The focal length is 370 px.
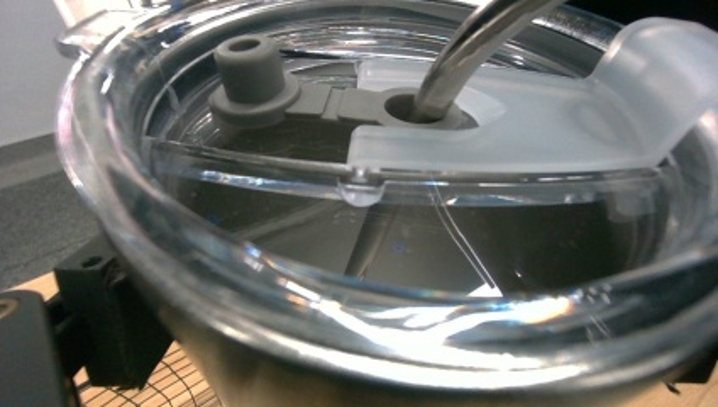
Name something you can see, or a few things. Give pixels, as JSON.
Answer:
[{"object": "metal straw", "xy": [473, 43]}, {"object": "grey rubber stopper", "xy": [249, 72]}]

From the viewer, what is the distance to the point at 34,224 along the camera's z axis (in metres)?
1.10

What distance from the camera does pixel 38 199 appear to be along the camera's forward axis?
3.874ft

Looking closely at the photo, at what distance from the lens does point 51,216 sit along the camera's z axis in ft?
3.71

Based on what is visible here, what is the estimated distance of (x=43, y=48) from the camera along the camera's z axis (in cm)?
118.8

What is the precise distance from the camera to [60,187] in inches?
48.05

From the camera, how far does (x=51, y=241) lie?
3.475 ft

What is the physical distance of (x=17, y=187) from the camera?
1.22 meters

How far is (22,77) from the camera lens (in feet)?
3.93
